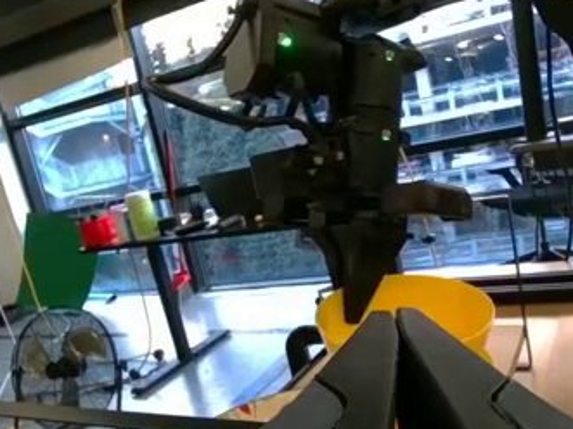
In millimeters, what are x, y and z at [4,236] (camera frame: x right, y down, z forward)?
(-2040, 165, 4289)

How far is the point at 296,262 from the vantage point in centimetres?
366.7

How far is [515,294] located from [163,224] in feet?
7.531

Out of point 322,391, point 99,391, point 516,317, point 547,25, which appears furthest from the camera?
point 99,391

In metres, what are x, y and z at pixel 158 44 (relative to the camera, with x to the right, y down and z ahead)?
(-0.831, -1.121, 3.846)

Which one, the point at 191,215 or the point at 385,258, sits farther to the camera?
the point at 191,215

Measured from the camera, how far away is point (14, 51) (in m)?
4.148

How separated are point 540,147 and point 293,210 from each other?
0.949 metres

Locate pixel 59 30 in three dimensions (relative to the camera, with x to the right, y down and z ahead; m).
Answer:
(-1.504, -1.231, 3.967)

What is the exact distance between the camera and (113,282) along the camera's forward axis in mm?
3857

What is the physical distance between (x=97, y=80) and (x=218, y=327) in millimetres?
1891

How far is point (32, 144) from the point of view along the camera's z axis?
4.328 meters

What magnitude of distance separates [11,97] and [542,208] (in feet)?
12.150

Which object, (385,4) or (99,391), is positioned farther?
(99,391)

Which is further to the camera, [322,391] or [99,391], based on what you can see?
[99,391]

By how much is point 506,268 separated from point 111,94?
3.623m

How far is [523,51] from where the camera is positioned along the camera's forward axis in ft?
4.342

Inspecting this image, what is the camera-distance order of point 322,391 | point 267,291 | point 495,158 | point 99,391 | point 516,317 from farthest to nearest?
1. point 267,291
2. point 495,158
3. point 99,391
4. point 516,317
5. point 322,391

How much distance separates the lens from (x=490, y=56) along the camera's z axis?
3.077m

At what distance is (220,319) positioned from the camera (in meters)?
3.552

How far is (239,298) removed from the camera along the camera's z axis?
149.94 inches

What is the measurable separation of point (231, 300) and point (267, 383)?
125.1cm

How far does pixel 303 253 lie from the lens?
11.936ft
